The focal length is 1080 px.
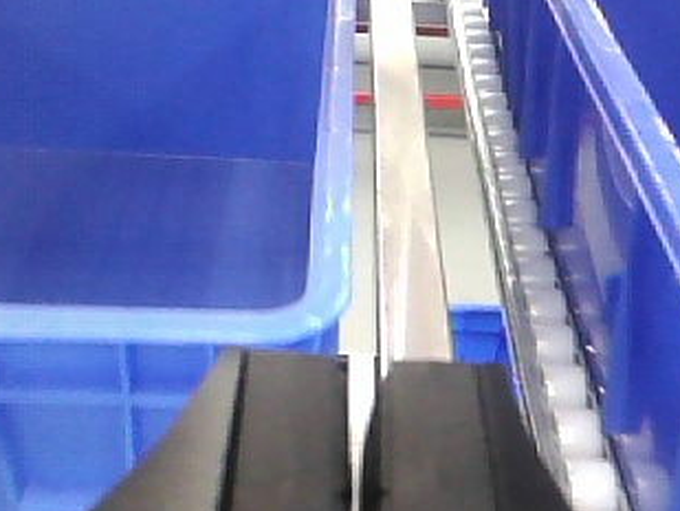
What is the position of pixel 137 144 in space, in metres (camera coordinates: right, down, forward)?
(-0.140, -0.077, 0.750)

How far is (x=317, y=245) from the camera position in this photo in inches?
14.56

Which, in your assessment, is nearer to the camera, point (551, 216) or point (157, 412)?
point (157, 412)

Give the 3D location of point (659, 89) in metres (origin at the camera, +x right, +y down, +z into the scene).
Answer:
(0.226, -0.118, 0.769)

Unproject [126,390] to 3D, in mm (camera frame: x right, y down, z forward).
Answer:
(-65, 41, 336)

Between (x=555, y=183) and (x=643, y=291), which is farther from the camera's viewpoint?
(x=555, y=183)

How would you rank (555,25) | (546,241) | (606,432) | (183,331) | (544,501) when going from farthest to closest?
(546,241), (555,25), (606,432), (183,331), (544,501)

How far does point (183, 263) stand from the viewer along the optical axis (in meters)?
0.652

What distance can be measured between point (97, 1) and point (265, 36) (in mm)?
110

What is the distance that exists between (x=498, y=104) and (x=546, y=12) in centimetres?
20.6

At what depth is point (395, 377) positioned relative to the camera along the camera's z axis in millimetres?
114

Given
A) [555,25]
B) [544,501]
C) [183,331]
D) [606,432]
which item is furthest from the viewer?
[555,25]

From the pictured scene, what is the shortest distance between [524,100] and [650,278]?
0.315m

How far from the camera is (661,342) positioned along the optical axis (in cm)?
44.9

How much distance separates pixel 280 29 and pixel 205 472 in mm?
632

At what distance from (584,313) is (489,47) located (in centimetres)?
44.3

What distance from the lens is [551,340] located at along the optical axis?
24.71 inches

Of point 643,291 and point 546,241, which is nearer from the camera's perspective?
point 643,291

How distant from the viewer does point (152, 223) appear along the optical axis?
68.5cm

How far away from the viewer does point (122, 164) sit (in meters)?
0.743

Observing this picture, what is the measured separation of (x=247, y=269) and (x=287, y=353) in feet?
1.748

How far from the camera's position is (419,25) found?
1245 mm

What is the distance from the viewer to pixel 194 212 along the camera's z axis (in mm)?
699
